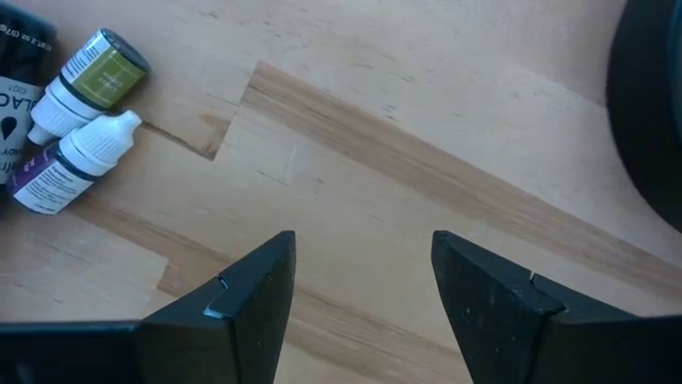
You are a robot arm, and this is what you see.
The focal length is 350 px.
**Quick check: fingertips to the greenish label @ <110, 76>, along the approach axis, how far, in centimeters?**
3.0 cm from the fingertips.

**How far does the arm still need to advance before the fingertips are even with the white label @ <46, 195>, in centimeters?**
Approx. 1.6 cm.

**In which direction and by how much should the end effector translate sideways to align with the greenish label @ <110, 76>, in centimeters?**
9.0 cm left, roughly.

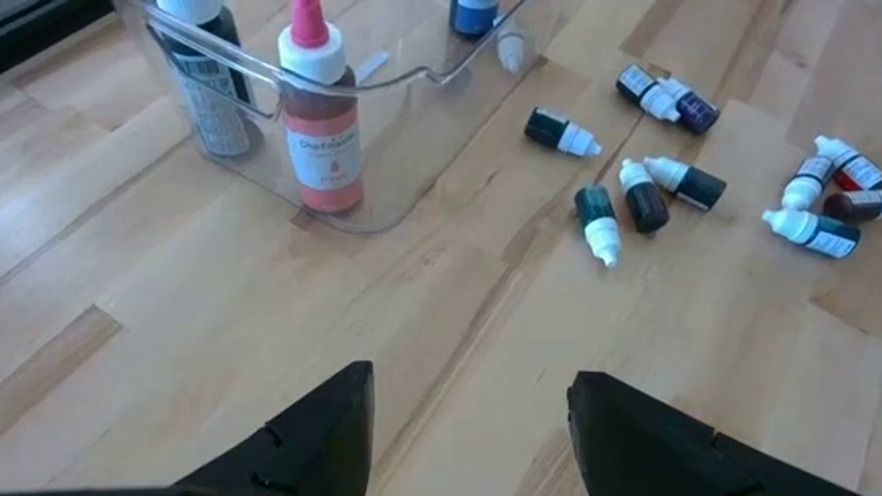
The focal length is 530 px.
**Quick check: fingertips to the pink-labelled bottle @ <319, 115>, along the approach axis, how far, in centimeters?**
14.6 cm from the fingertips.

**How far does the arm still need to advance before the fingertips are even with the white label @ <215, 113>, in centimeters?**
Approx. 18.1 cm.

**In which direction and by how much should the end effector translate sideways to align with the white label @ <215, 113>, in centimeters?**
11.8 cm left, roughly.

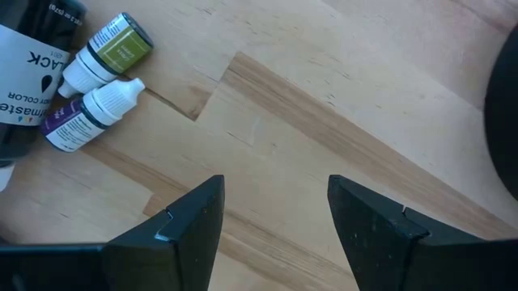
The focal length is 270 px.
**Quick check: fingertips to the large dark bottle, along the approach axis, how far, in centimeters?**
1.9 cm from the fingertips.

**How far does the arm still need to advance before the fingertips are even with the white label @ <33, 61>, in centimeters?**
Approx. 1.5 cm.

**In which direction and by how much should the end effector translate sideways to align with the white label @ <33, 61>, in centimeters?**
10.2 cm left, roughly.

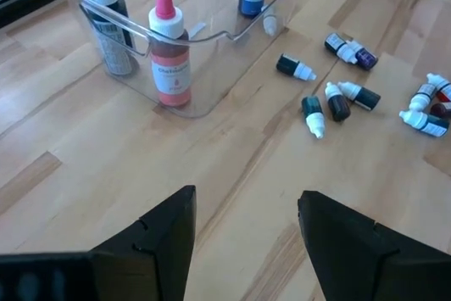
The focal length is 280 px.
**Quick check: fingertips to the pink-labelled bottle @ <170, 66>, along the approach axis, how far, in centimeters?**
15.6 cm from the fingertips.

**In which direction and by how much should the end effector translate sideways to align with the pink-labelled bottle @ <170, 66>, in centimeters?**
5.9 cm left, roughly.

